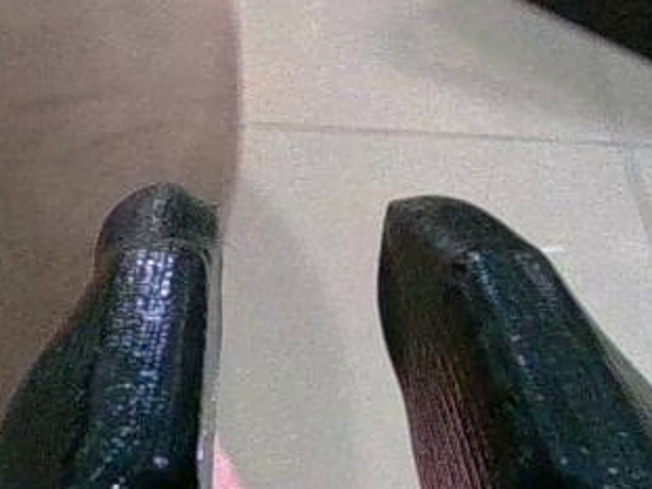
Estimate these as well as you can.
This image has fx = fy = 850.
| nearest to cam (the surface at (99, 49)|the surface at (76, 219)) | surface at (76, 219) |
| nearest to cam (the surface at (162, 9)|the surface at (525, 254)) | surface at (525, 254) |
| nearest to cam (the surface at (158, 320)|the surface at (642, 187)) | surface at (158, 320) |
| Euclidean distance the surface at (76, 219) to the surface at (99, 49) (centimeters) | 15.2 |
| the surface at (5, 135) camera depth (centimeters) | 54.7 |
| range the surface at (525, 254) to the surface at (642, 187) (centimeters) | 105.3 |
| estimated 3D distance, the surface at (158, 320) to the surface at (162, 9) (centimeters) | 63.3 |
